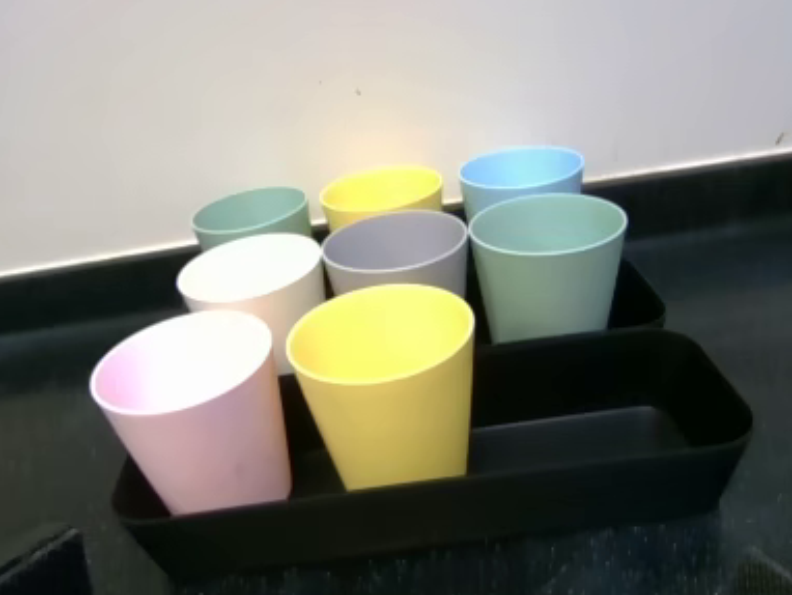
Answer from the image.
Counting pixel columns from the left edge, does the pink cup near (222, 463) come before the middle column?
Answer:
yes
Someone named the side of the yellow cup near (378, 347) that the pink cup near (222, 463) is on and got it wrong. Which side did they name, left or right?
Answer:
right
